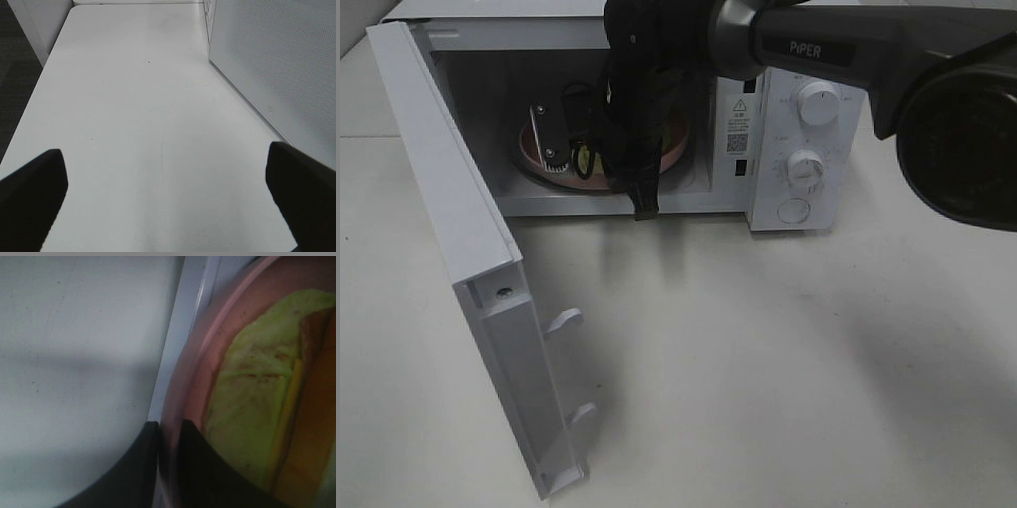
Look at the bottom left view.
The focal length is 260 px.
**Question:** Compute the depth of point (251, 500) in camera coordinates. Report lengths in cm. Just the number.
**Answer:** 6.2

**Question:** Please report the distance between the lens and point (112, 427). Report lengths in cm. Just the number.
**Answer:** 19.4

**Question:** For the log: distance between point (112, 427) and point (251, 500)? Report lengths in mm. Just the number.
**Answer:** 146

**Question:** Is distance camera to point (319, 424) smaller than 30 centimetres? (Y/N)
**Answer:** Y

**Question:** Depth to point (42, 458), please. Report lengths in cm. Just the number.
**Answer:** 17.8

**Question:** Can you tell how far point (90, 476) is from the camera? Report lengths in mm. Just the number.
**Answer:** 194

